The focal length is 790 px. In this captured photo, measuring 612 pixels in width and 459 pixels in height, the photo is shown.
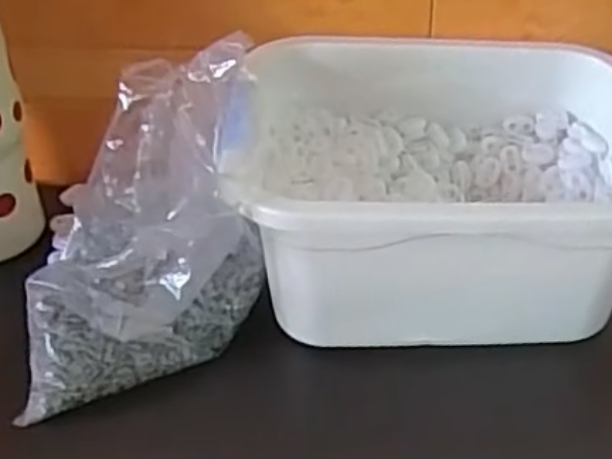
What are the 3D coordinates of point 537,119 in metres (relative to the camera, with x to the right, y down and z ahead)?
(0.163, -0.077, 0.537)

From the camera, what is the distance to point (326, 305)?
0.443m

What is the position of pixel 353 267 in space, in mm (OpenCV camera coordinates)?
(27, 21, 430)

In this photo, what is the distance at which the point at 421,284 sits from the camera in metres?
0.437

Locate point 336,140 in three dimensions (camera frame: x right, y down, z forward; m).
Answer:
(0.022, -0.058, 0.525)

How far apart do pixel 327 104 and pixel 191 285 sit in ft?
0.578

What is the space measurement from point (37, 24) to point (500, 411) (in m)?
0.393

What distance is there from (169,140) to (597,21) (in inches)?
11.61

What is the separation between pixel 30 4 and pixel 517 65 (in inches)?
12.49

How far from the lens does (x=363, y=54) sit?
536 mm

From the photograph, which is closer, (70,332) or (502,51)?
(70,332)

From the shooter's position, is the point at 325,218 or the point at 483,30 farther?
the point at 483,30

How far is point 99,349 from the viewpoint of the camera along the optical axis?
45.3 cm

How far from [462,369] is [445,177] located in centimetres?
13.0

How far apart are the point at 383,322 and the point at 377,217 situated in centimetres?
8.1

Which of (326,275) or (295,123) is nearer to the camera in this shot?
(326,275)

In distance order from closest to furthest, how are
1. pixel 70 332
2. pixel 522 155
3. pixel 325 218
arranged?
pixel 325 218 → pixel 70 332 → pixel 522 155

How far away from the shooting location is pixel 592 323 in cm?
46.3

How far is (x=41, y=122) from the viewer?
585 mm

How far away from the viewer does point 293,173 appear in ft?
1.583

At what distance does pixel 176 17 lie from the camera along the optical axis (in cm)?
54.8

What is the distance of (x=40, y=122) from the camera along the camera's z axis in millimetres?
585

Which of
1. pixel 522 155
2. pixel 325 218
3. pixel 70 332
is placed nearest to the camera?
pixel 325 218
